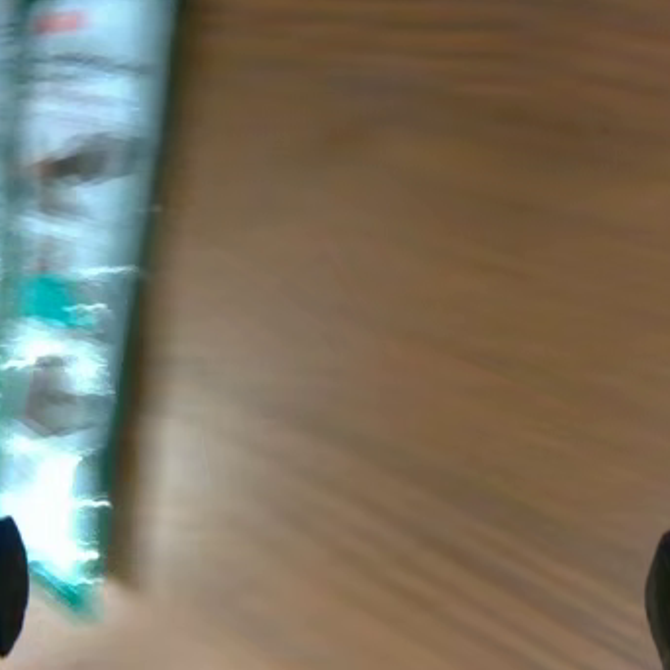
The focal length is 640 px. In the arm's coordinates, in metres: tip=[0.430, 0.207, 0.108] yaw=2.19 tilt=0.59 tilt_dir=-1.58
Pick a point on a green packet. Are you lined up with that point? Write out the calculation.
Green packet: at (59, 55)
Going straight down, the gripper lands at: (501, 414)
Error right in the picture ≈ -0.174 m
Error up in the picture ≈ 0.129 m
Picture right, in the arm's axes = (cos(yaw), sin(yaw)) = (cos(2.19), sin(2.19)) = (-0.580, 0.814)
Picture up, in the arm's axes = (-sin(yaw), cos(yaw)) = (-0.814, -0.580)
Move = error right · picture right + error up · picture up = -0.174 · (-0.580, 0.814) + 0.129 · (-0.814, -0.580) = (-0.004, -0.216) m
Goal = tip + move = (0.430, 0.207) + (-0.004, -0.216) = (0.426, -0.009) m
Length of the move = √((-0.004)² + (-0.216)²) = 0.216 m
Lined up (within 0.02 m)? 0.216 ≥ 0.02, so no
